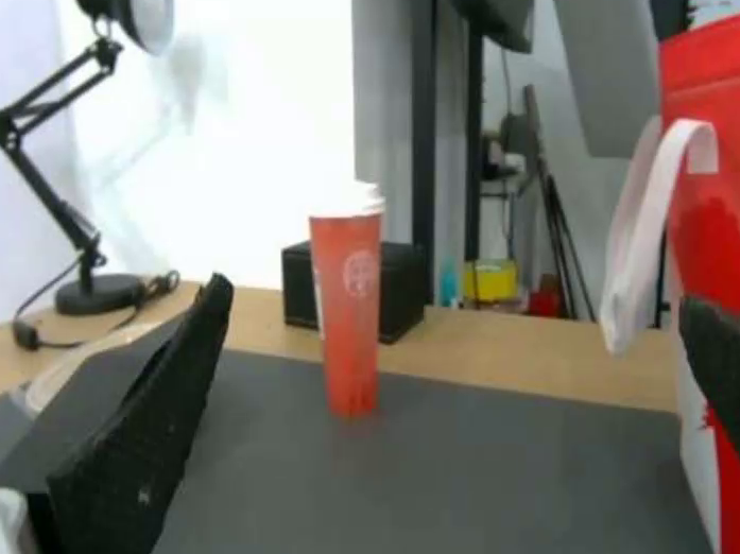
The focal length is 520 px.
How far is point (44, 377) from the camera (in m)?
0.492
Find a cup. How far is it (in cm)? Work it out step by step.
Pixel: (347, 218)
Opposite edges: (316, 299), (380, 301)
Apparent size = sqrt((380 - 316)**2 + (301 - 299)**2) = 64 px
True size ~ 6.8 cm
Distance from the camera = focal length * true size / apparent size = 520 * 6.8 / 64 = 55.2 cm
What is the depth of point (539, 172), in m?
2.634
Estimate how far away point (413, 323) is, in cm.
83.5
